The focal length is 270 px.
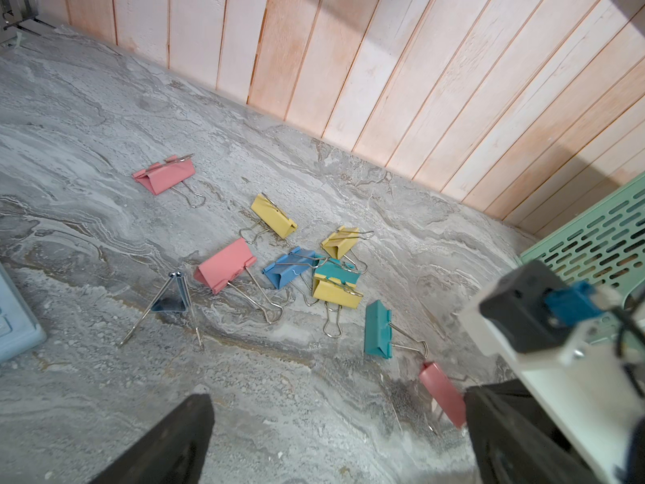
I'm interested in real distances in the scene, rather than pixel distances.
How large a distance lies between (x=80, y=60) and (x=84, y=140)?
0.137m

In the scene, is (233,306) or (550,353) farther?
(233,306)

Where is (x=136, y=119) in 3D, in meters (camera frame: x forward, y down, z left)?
(0.320, -0.128, 0.207)

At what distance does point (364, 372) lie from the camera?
0.817ft

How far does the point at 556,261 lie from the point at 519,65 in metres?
0.311

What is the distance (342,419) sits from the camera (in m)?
0.218

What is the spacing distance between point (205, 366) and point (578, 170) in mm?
754

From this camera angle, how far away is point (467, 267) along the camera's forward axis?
41.8 centimetres

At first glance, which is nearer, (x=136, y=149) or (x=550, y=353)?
(x=550, y=353)

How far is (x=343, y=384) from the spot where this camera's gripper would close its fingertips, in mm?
156

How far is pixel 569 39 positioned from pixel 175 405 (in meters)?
0.649

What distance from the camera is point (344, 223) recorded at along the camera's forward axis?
36.1cm

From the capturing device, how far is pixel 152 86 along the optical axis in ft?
1.196

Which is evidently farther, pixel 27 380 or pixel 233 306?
pixel 233 306

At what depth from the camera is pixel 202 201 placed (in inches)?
11.40

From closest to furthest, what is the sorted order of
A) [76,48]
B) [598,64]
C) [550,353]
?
[550,353], [76,48], [598,64]

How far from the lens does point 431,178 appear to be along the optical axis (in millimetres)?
559

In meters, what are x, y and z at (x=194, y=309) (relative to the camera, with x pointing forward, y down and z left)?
(0.225, 0.051, 0.102)

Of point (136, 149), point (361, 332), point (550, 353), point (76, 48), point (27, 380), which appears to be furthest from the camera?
point (76, 48)

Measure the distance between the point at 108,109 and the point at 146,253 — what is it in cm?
18.4

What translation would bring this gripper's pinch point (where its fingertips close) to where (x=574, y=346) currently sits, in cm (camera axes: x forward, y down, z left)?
(1.4, -1.0, -10.2)

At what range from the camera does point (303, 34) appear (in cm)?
40.2

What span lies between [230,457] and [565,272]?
53.7 centimetres

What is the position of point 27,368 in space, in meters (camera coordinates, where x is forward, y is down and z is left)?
(0.169, 0.070, 0.173)

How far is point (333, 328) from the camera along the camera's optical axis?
26.4 centimetres

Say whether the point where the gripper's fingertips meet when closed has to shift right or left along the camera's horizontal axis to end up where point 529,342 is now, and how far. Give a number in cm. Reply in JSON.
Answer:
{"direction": "right", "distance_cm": 8.5}

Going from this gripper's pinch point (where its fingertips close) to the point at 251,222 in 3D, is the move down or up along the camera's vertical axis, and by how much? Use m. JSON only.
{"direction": "up", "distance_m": 0.072}
